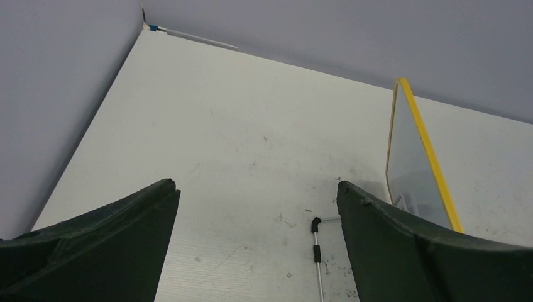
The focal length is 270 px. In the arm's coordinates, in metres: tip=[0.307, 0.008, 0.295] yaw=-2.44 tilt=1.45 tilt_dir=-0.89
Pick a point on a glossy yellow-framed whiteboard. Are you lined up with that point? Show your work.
Glossy yellow-framed whiteboard: pixel (417, 185)
Spot straight below the gripper: (217, 271)
Offset right in the picture ≈ 0.180 m
Offset up in the picture ≈ 0.056 m
Picture right, in the arm's axes = (cos(yaw), sin(yaw)) = (cos(-2.44), sin(-2.44)) = (-0.764, -0.645)
Picture up, in the arm's axes = (-sin(yaw), cos(yaw)) = (0.645, -0.764)
Move = offset right * picture right + offset up * picture up = 0.180 * (-0.764, -0.645) + 0.056 * (0.645, -0.764) = (-0.101, -0.159) m
Target = tip + move = (0.307, 0.008) + (-0.101, -0.159) = (0.206, -0.151) m
Length of the move = sqrt((-0.101)^2 + (-0.159)^2) = 0.188 m
Lined up (within 0.02 m)? 0.188 >= 0.02, so no
